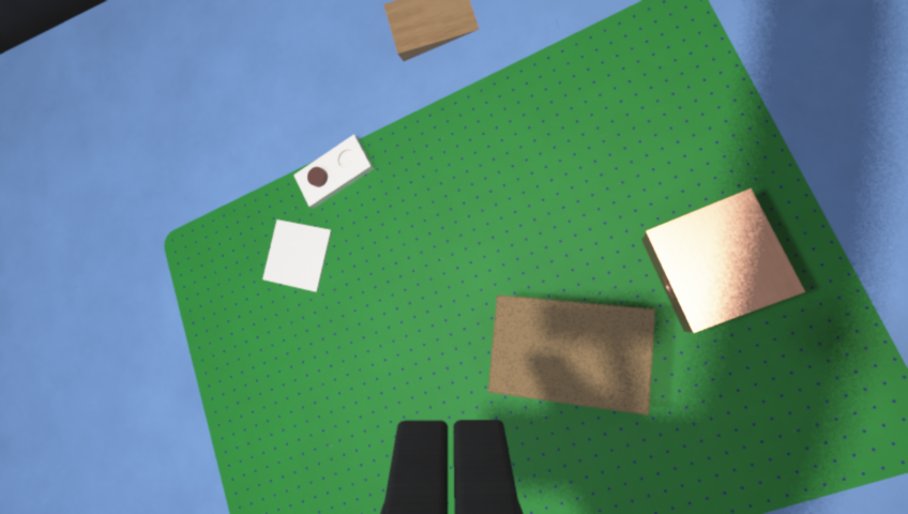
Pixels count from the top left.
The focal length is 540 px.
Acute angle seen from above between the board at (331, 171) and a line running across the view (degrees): 29 degrees
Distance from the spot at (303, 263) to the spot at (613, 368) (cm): 28.0 centimetres
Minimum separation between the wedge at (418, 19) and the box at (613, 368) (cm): 23.2 centimetres
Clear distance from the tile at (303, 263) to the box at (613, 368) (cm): 16.9 centimetres
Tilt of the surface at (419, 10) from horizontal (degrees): 11 degrees
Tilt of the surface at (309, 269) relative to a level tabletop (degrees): 0 degrees
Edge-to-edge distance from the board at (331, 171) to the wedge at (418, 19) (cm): 8.0 centimetres
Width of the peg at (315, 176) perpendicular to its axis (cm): 1.7 centimetres
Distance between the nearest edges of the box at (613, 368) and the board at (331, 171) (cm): 16.6 centimetres
